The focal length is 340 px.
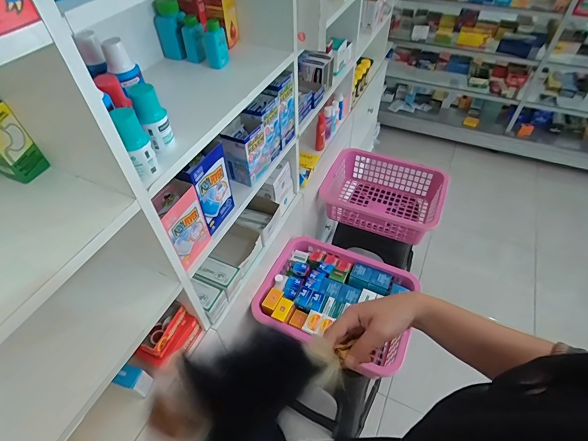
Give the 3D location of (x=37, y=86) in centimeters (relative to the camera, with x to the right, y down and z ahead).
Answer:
(-35.0, -18.2, 46.2)

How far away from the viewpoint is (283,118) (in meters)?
0.80

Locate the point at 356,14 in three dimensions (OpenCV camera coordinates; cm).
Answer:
(20.4, -66.8, 110.3)

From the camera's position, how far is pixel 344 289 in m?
0.97

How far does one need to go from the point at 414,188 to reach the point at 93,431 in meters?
1.21

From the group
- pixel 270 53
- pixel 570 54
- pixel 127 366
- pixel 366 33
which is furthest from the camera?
pixel 570 54

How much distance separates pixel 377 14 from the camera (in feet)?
4.40

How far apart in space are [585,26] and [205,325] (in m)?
2.33

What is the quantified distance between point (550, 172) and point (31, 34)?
8.187 ft

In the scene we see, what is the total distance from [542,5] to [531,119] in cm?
61.1

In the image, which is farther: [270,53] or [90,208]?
[270,53]

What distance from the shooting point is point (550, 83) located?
200.8 cm

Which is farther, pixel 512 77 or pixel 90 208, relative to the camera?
pixel 512 77

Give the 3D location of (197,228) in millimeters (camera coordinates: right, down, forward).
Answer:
(-178, 15, 626)

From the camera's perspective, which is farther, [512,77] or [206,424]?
[512,77]

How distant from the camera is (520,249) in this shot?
187.5 centimetres

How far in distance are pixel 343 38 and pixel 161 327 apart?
98.6 centimetres

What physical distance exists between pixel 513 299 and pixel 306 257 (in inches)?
65.97

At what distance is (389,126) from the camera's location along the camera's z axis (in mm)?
2278

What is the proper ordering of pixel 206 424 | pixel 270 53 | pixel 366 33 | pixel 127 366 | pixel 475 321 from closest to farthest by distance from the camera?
pixel 206 424 → pixel 475 321 → pixel 127 366 → pixel 270 53 → pixel 366 33

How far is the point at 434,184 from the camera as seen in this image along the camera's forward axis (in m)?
1.28

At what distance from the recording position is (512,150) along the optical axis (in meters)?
2.09

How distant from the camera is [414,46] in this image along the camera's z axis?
7.059ft
